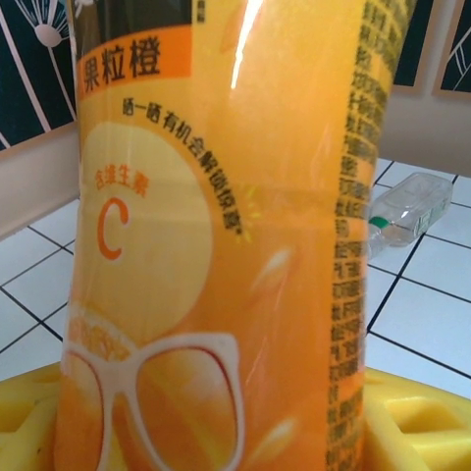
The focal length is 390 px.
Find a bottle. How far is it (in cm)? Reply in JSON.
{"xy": [408, 208], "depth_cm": 47.5}
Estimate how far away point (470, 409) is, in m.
0.067
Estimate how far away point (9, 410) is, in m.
0.071
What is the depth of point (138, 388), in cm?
5.5
